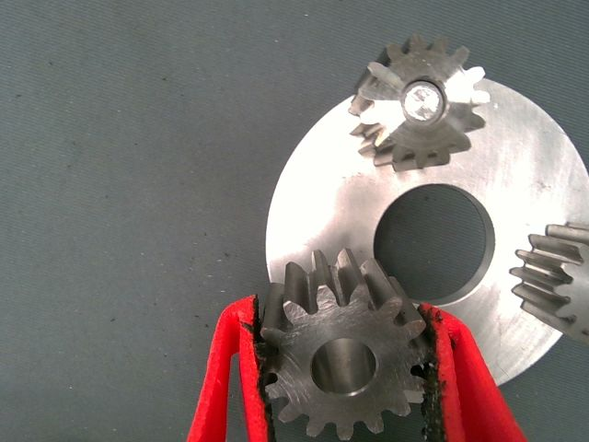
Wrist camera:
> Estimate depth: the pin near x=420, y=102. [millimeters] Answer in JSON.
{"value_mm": 117}
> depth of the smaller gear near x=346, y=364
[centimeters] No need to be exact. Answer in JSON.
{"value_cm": 8}
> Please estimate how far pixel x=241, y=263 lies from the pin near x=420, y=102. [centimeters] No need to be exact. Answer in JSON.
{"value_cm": 9}
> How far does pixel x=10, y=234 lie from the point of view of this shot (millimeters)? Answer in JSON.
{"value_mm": 153}
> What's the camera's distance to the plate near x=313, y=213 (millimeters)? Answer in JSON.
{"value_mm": 148}
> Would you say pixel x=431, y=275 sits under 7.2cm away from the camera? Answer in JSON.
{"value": false}
